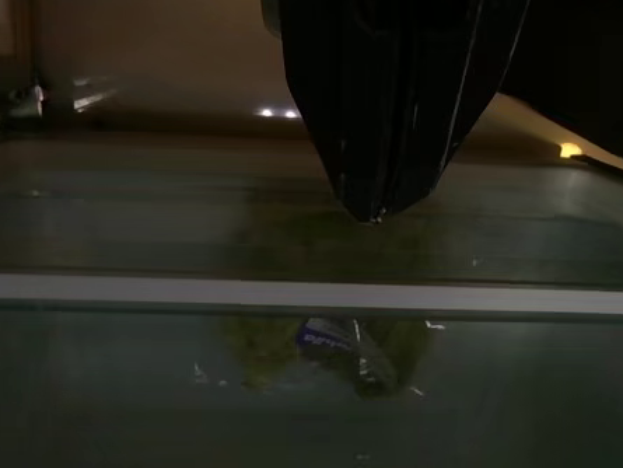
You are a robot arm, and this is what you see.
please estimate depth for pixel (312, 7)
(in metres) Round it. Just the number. 0.07
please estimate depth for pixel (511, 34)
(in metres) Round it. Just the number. 0.07
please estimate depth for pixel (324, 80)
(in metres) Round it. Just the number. 0.08
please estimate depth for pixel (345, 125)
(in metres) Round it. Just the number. 0.08
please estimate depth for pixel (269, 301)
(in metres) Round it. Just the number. 0.29
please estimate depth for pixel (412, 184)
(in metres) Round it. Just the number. 0.09
